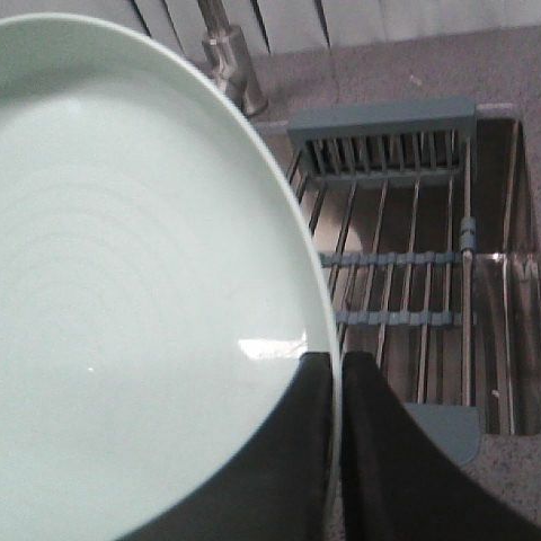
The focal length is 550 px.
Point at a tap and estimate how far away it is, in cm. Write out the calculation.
Pixel: (224, 44)
Endpoints: (211, 63), (247, 50)
Span in the image = √((247 - 211)² + (63 - 50)²) = 38 px
True span ≈ 4.1 cm
Depth = focal length · true span / span in the image = 550 · 4.1 / 38 = 59.3 cm
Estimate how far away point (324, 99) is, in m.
0.618
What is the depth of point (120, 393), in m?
0.157
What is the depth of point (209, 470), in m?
0.146
